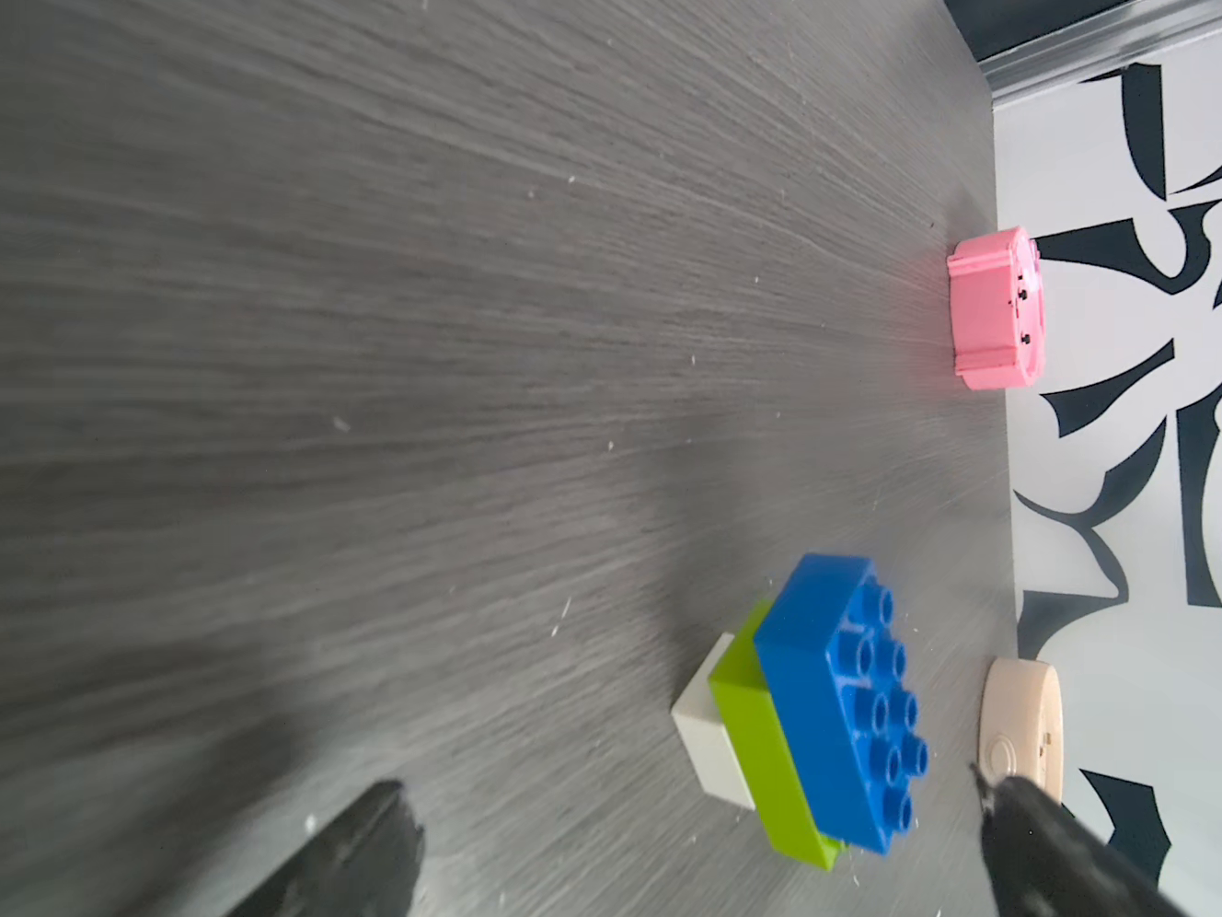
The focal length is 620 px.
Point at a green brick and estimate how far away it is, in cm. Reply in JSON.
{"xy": [737, 681], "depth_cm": 15.3}
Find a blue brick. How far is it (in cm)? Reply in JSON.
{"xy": [829, 646], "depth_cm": 13.4}
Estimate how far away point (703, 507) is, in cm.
19.0
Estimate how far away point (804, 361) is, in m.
0.25
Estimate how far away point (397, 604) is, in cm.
11.4
